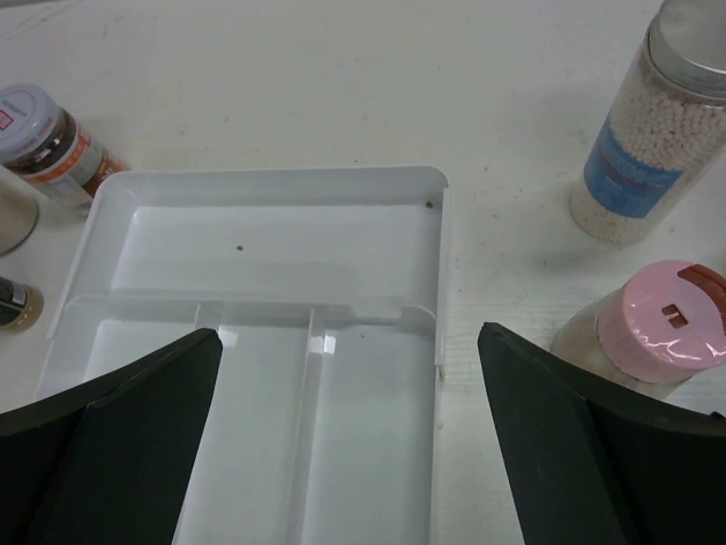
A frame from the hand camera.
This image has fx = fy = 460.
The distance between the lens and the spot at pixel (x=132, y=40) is 48.2 centimetres.
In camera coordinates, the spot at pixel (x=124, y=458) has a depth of 8.9 centimetres.
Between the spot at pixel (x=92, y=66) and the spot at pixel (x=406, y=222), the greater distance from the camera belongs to the spot at pixel (x=92, y=66).
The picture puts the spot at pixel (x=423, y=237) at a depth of 33.0 centimetres.
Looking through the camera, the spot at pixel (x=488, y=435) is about 27.4 centimetres away.
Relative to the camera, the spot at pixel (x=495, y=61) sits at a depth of 38.5 centimetres.
